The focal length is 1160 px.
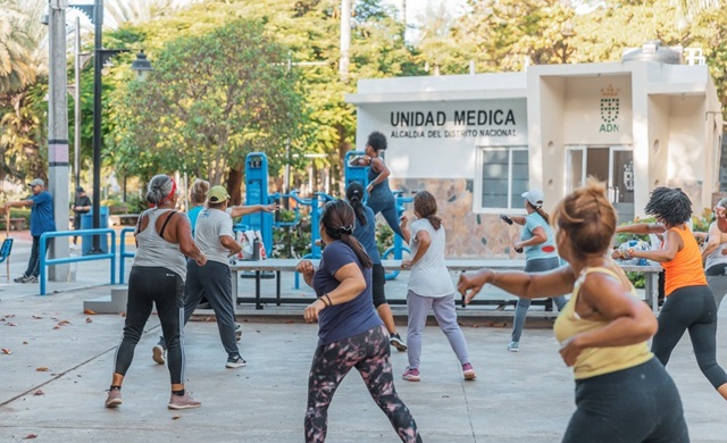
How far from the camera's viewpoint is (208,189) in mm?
10008

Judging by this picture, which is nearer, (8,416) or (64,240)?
(8,416)

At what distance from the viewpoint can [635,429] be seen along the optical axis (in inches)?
152

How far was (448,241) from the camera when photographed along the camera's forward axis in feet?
89.1

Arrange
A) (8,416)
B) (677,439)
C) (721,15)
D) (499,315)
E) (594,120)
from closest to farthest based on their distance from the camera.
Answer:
(677,439) → (8,416) → (499,315) → (594,120) → (721,15)

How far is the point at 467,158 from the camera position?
27.0 metres

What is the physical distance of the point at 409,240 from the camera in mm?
9508

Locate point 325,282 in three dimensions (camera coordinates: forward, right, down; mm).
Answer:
(6016, -197, 315)

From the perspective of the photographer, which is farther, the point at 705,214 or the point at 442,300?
the point at 705,214

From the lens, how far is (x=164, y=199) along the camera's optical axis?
7855 millimetres

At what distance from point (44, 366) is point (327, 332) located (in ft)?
15.4

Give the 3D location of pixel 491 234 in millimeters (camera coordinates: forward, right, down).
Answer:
(26766, 2948, 301)

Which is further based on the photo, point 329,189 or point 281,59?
point 329,189

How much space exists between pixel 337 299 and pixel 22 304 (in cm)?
991

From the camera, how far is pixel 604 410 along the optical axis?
391 centimetres

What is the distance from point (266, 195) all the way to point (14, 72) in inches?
1444

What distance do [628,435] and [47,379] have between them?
20.4 feet

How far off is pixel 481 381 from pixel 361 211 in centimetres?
177

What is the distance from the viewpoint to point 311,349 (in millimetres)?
10984

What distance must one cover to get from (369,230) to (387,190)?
10.7ft

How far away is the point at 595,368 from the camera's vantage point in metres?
3.93

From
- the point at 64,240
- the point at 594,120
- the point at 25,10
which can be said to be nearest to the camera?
the point at 64,240

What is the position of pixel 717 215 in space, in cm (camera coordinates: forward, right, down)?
(834, 254, -4)
